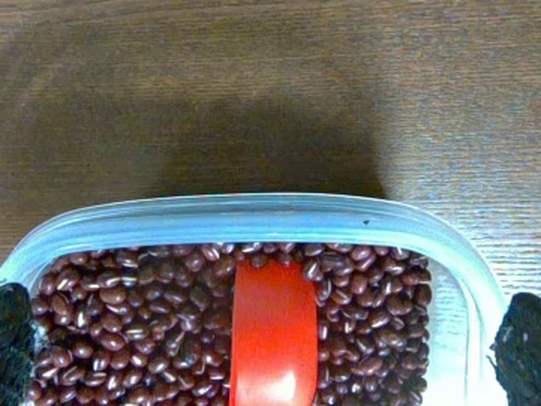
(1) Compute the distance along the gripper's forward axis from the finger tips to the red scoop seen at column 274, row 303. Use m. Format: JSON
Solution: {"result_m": 0.053}
